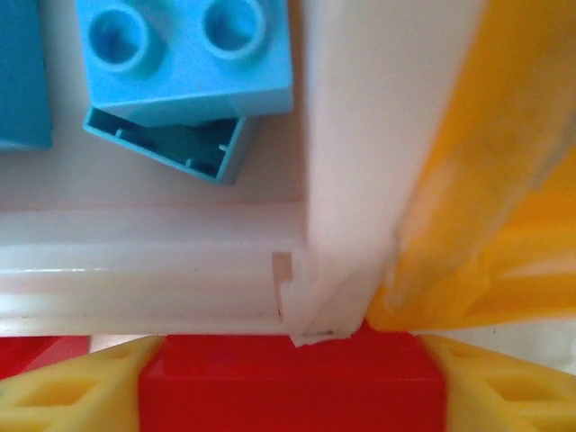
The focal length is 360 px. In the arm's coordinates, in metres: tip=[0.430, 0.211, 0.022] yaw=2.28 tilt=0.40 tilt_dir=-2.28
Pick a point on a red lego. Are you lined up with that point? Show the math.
Red lego: pixel (292, 382)
Where the gripper would land: (290, 353)
Gap right in the image ~ 0.002 m
Gap up in the image ~ 0.002 m
Image right, in the arm's axes = (cos(yaw), sin(yaw)) = (cos(2.28), sin(2.28)) = (-0.651, 0.759)
Image up, in the arm's axes = (-sin(yaw), cos(yaw)) = (-0.759, -0.651)
Move = gap right * image right + gap up * image up = 0.002 * (-0.651, 0.759) + 0.002 * (-0.759, -0.651) = (-0.003, 0.000) m
Target = tip + move = (0.430, 0.211) + (-0.003, 0.000) = (0.427, 0.211) m
Distance to move = sqrt((-0.003)**2 + 0.000**2) = 0.003 m
Lined up (within 0.02 m)? 0.003 < 0.02, so yes
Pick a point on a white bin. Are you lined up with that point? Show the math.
White bin: pixel (144, 261)
Where the gripper would land: (290, 353)
Gap right in the image ~ -0.023 m
Gap up in the image ~ 0.030 m
Image right, in the arm's axes = (cos(yaw), sin(yaw)) = (cos(2.28), sin(2.28)) = (-0.651, 0.759)
Image up, in the arm's axes = (-sin(yaw), cos(yaw)) = (-0.759, -0.651)
Move = gap right * image right + gap up * image up = -0.023 * (-0.651, 0.759) + 0.030 * (-0.759, -0.651) = (-0.008, -0.037) m
Target = tip + move = (0.430, 0.211) + (-0.008, -0.037) = (0.422, 0.174) m
Distance to move = sqrt((-0.008)**2 + (-0.037)**2) = 0.038 m
Lined up (within 0.02 m)? 0.038 >= 0.02, so no
